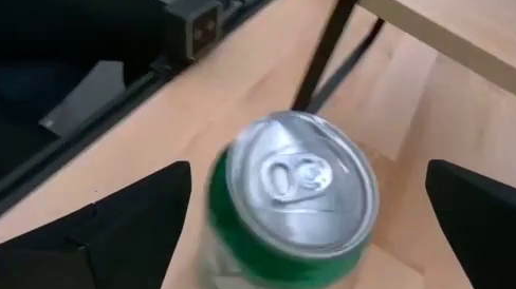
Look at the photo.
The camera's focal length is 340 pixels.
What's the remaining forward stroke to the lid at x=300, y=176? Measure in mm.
Roughly 8 mm ahead of the tips.

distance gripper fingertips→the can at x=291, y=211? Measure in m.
Something like 0.015 m.

